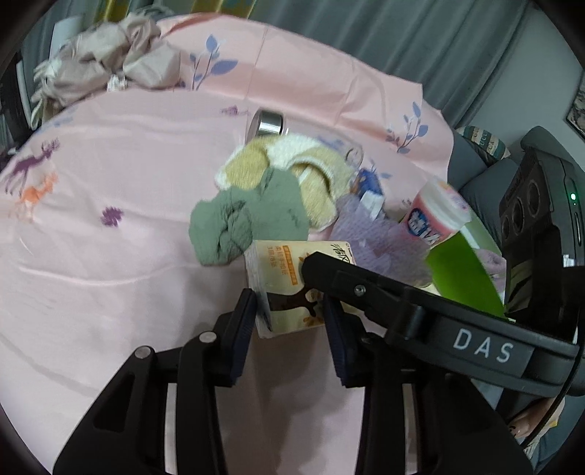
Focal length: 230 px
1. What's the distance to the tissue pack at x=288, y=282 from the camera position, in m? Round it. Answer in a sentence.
The camera sees the tissue pack at x=288, y=282 at a depth of 0.11 m.
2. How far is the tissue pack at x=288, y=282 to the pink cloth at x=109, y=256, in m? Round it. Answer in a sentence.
The pink cloth at x=109, y=256 lies at a distance from the tissue pack at x=288, y=282 of about 0.14 m.
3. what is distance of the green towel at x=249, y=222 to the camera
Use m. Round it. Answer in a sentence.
Seen from the camera, the green towel at x=249, y=222 lies at a depth of 0.15 m.
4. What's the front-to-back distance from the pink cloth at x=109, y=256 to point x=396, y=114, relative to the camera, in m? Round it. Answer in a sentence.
Measured from the camera, point x=396, y=114 sits behind the pink cloth at x=109, y=256 by 0.39 m.
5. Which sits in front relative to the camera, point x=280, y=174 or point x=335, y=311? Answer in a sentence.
Between point x=280, y=174 and point x=335, y=311, the one closer to the camera is point x=335, y=311.
